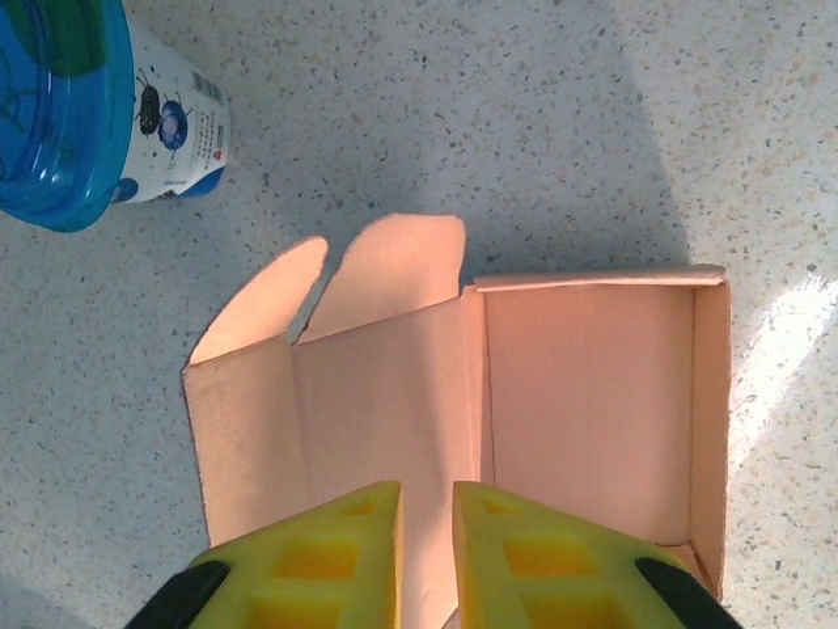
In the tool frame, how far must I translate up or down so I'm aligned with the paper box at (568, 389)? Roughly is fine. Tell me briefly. It's 8 centimetres down in the gripper's frame.
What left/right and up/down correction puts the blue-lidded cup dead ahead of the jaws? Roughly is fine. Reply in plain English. 11 centimetres to the left and 6 centimetres up, then it's aligned.
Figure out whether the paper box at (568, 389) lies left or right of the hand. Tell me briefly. Confirmed: right.
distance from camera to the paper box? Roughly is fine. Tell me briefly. I'd estimate 26 centimetres.
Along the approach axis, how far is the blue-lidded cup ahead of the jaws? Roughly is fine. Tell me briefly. Roughly 13 centimetres.
